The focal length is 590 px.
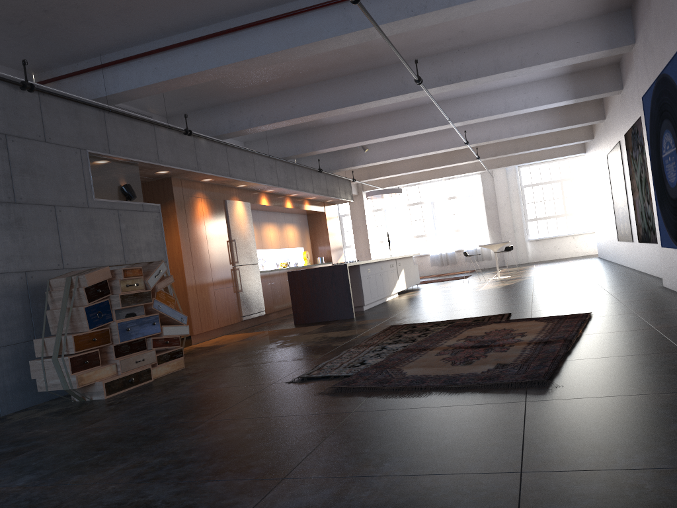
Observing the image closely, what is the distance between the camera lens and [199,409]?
15.0 ft

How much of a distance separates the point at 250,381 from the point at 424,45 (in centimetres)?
564

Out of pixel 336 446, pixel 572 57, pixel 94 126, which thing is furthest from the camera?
pixel 572 57

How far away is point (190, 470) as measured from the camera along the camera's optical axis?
3.10 meters

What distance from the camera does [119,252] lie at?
7259 mm

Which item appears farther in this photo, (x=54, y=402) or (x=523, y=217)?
(x=523, y=217)

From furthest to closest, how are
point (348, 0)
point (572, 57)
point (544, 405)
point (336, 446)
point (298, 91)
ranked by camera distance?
point (298, 91), point (572, 57), point (348, 0), point (544, 405), point (336, 446)

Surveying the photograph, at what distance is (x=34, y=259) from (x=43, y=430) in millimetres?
2172

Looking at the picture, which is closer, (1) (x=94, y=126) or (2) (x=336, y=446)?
(2) (x=336, y=446)

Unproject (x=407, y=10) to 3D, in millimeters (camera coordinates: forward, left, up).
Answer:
(6231, -467, 2722)

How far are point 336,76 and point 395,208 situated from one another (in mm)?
14653

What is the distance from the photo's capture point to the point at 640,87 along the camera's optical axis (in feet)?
27.2

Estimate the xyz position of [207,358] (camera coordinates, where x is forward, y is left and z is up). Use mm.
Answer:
(7581, 2021, -1183)

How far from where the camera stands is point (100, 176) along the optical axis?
727cm

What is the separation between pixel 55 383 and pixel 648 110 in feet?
25.7

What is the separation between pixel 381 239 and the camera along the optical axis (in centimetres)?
2429

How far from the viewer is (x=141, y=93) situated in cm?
746

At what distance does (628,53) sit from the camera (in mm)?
9994

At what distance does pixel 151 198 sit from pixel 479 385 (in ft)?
23.6

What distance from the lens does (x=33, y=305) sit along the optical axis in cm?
594

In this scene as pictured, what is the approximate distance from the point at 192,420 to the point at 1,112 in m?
3.93

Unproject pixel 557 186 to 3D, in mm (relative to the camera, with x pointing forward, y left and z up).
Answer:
(22389, -7400, 3081)

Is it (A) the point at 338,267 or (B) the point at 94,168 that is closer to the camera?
(B) the point at 94,168
